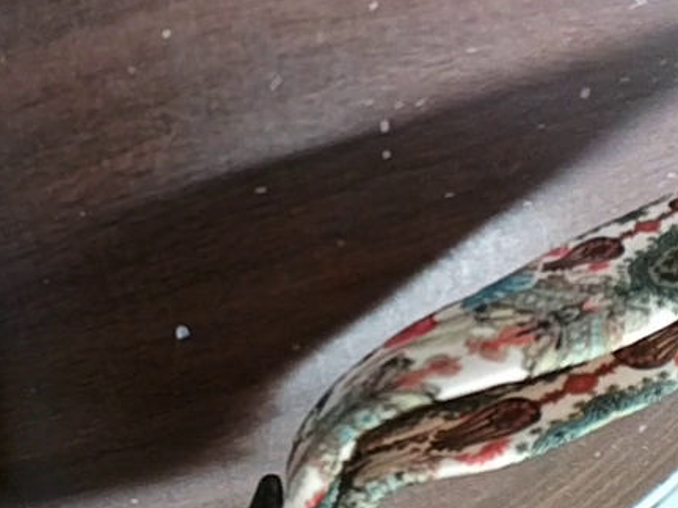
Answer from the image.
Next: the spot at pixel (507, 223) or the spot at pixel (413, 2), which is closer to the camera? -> spot at pixel (413, 2)
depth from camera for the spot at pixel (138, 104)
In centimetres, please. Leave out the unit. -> 8.6
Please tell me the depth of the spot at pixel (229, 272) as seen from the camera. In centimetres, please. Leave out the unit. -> 10.1
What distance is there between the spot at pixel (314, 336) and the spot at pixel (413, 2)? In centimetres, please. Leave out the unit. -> 7.4
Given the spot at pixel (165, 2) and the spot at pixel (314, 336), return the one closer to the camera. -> spot at pixel (165, 2)
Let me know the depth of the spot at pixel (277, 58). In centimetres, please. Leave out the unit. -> 9.3
